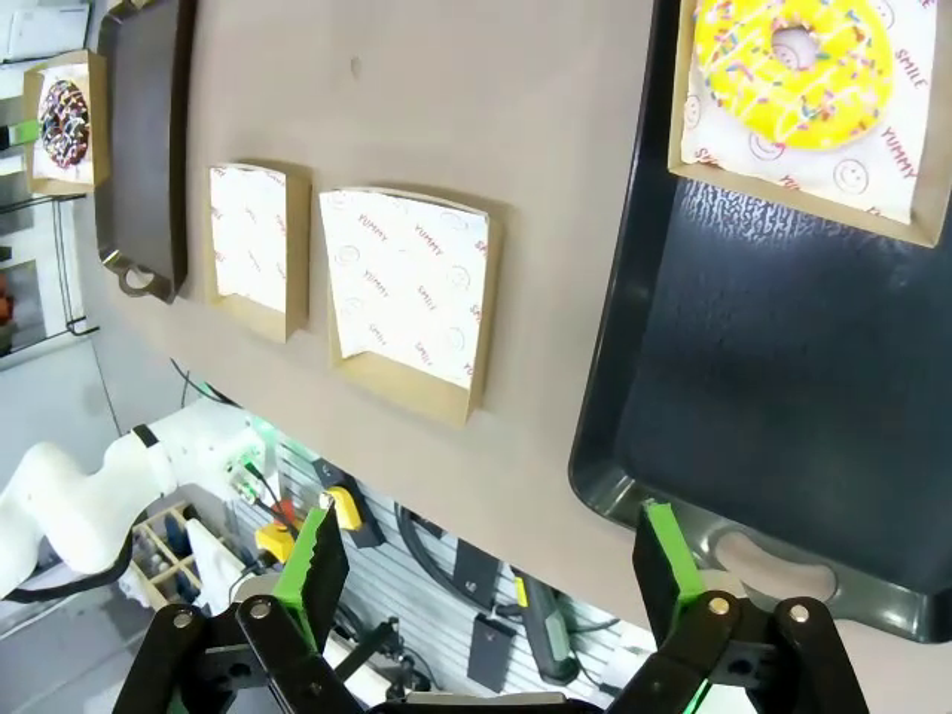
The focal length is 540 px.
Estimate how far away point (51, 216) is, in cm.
273.4
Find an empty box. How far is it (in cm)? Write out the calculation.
Location: (415, 393)
Edges: (405, 406), (411, 192)
Apparent size = sqrt((411 - 405)^2 + (406 - 192)^2) = 214 px
Actual size: about 15.2 cm
Distance = focal length * actual size / apparent size = 540 * 15.2 / 214 = 38.4 cm
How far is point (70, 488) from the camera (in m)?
0.579
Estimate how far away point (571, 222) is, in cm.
30.1
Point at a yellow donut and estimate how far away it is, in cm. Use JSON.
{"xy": [792, 61], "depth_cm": 17.6}
